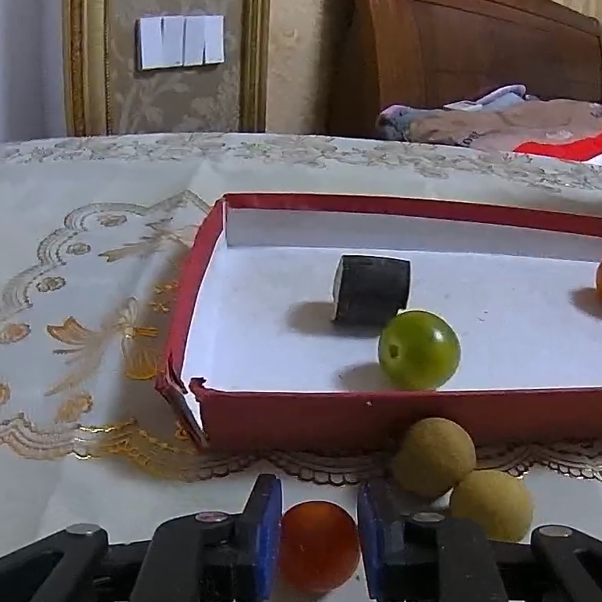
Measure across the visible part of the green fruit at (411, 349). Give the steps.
Real span ≈ 3.4 cm
Edges: (378, 349), (459, 349)
Span in pixels = 459 - 378 = 81 px
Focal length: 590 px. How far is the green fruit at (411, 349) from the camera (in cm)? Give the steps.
Distance from the camera = focal length * real span / span in pixels = 590 * 3.4 / 81 = 24.8 cm
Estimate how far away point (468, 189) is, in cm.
51.2
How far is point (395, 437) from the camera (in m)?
0.208
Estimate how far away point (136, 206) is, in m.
0.426
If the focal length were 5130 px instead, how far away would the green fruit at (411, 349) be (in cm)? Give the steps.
Distance from the camera = focal length * real span / span in pixels = 5130 * 3.4 / 81 = 215.3 cm
